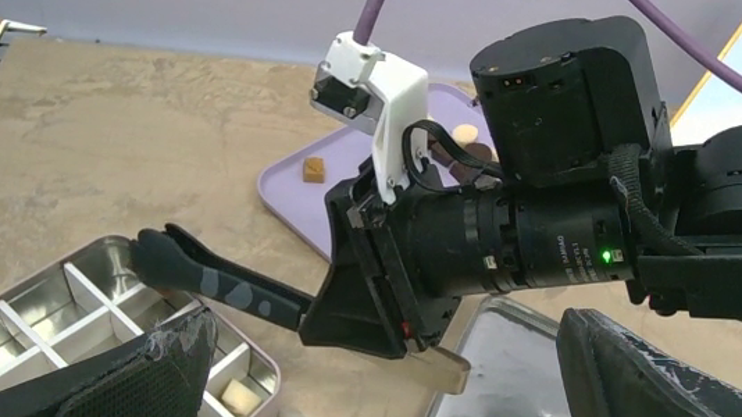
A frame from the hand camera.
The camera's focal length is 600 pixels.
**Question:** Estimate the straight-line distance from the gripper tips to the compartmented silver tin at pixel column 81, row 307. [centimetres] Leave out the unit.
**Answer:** 36.8

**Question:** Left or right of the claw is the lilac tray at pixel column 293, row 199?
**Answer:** left

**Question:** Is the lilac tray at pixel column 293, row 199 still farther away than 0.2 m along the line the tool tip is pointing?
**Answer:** yes

